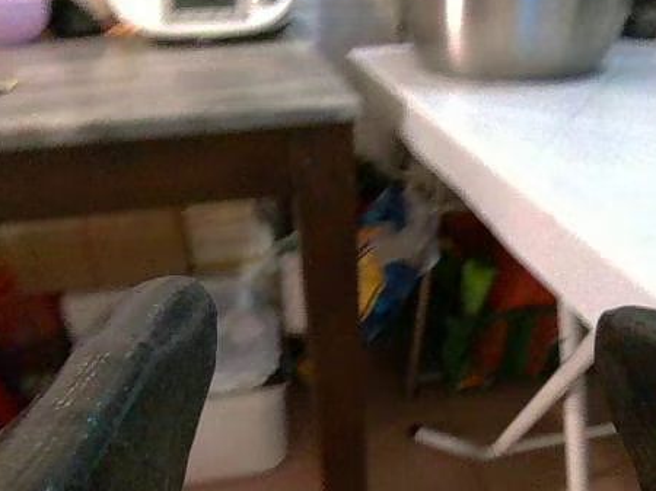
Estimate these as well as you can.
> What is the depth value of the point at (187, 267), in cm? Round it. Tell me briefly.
The range from the camera to the point at (187, 267) is 115 centimetres.
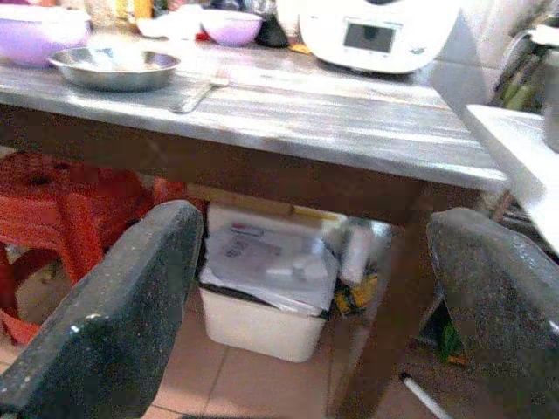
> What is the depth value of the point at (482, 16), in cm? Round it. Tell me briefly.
The range from the camera to the point at (482, 16) is 87 centimetres.
